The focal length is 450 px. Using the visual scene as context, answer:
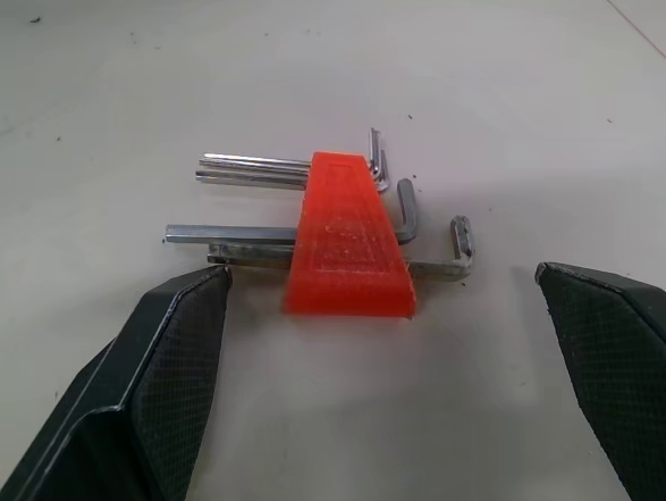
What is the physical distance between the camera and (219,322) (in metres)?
0.092

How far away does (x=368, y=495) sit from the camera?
80 millimetres

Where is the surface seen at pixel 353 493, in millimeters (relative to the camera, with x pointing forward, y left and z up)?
(80, -4, -44)

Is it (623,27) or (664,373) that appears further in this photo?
(623,27)

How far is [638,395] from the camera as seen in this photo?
0.070 m

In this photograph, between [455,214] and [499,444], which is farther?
[455,214]

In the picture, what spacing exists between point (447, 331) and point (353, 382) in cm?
2.4

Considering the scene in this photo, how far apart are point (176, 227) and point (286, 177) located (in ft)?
0.099

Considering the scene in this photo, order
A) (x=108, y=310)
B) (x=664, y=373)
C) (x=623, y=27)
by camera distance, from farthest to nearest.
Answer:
(x=623, y=27) → (x=108, y=310) → (x=664, y=373)

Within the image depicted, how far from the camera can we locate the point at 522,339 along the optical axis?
0.100m

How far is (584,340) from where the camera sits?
87 mm

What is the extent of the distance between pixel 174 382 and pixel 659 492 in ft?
0.245

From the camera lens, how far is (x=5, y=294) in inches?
3.56

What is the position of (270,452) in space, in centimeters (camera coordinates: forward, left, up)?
(8.1, 1.1, -3.7)

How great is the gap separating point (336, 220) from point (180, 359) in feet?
0.154

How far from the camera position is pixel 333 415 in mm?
87

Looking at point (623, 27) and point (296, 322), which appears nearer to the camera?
point (296, 322)

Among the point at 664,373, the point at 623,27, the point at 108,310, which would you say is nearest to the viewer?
the point at 664,373

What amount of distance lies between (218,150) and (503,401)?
8.9 centimetres

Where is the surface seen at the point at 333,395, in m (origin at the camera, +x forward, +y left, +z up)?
(0.089, 0.000, -0.029)

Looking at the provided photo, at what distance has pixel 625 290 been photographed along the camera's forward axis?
77 mm

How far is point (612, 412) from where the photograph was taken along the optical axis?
0.077 m

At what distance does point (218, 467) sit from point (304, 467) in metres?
0.015
